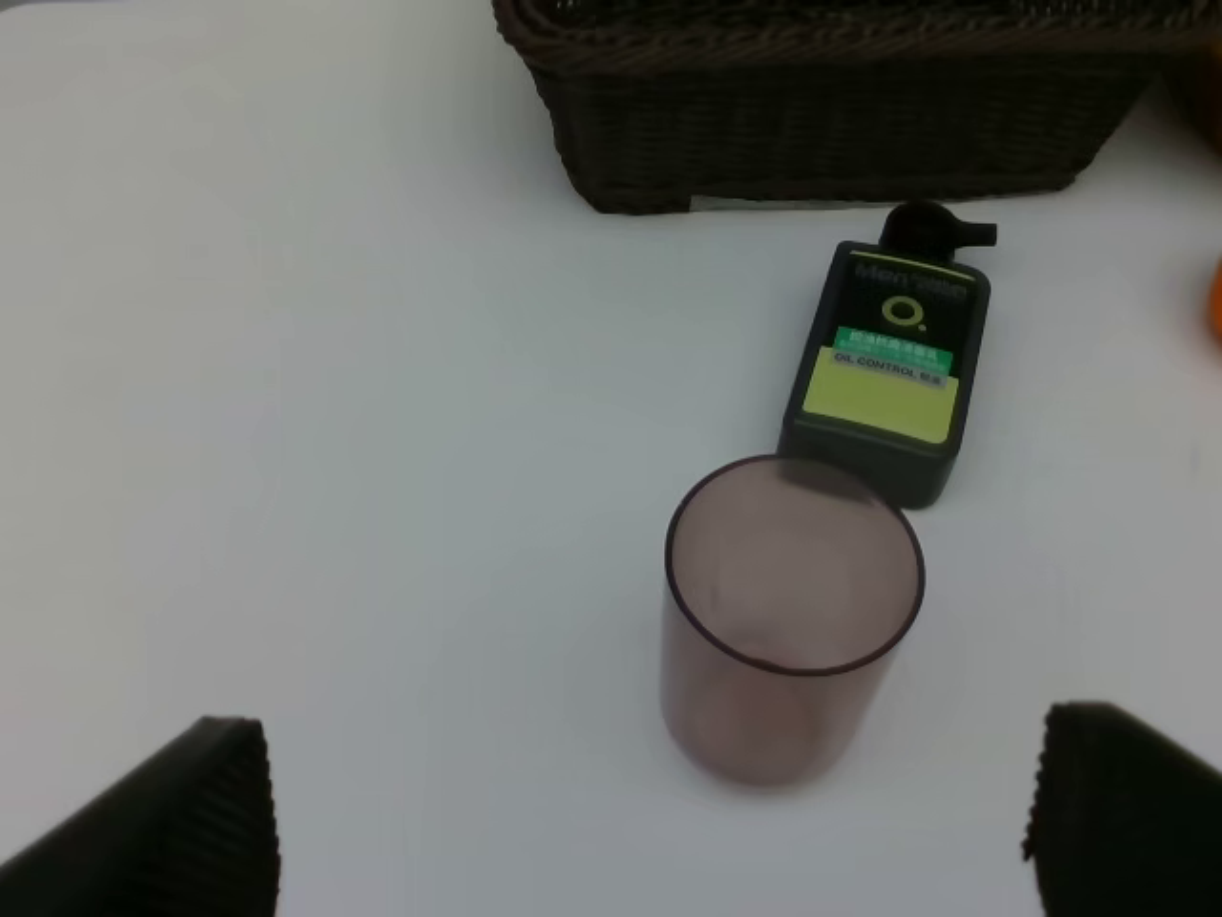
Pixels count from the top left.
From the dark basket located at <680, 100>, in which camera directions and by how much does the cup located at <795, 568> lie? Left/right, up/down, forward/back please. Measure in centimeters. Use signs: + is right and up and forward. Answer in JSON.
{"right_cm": 3.0, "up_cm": -18.1, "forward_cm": -11.4}

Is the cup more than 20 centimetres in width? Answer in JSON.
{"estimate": false}

